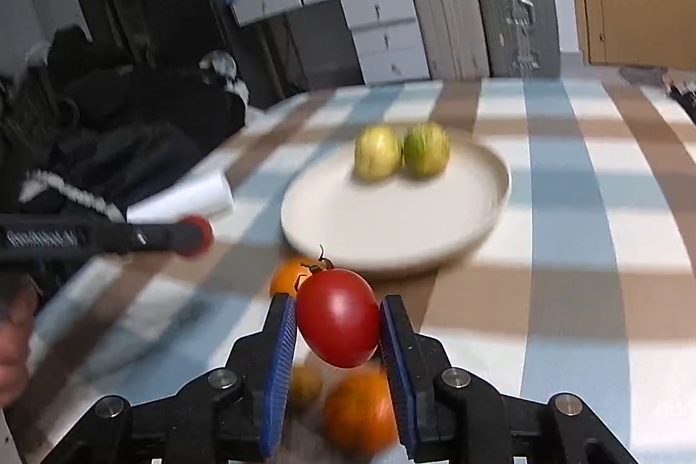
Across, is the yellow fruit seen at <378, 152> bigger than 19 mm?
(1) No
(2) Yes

(2) Yes

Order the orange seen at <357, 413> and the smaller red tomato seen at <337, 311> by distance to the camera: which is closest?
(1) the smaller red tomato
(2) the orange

(1) the smaller red tomato

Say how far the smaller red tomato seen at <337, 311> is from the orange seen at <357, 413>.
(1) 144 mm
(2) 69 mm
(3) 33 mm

(2) 69 mm

